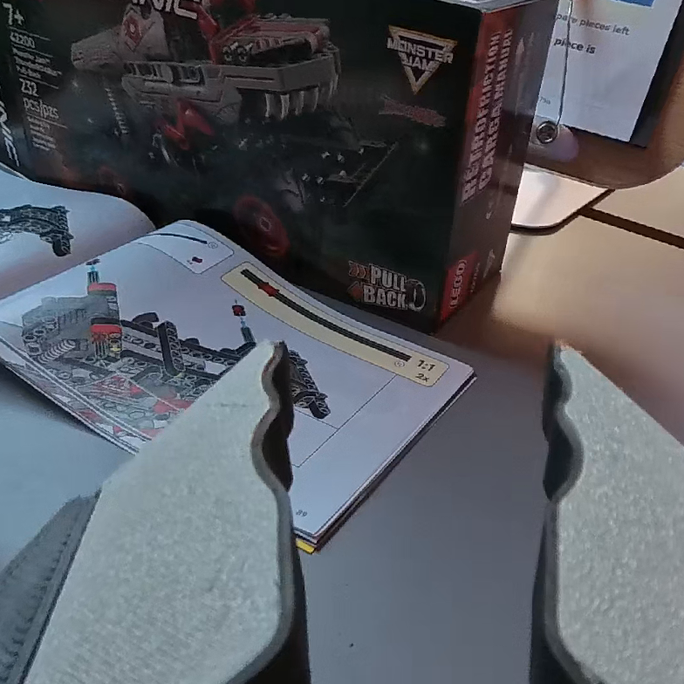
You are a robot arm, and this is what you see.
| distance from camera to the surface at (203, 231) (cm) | 37.2 |
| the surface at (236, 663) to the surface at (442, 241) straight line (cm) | 26.4 |
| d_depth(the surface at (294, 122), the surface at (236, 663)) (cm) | 26.1 |
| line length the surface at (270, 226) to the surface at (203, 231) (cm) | 3.5 |
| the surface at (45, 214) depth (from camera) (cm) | 38.7 |
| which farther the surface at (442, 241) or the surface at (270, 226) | surface at (270, 226) |
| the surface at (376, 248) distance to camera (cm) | 33.6 |
